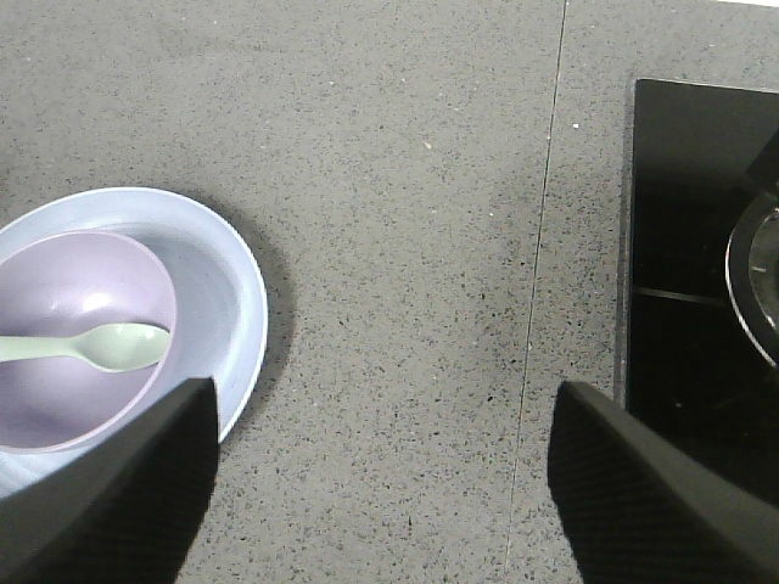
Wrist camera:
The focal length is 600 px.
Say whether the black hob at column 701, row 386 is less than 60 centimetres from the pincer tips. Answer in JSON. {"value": true}
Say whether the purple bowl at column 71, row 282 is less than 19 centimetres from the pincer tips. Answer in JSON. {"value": false}
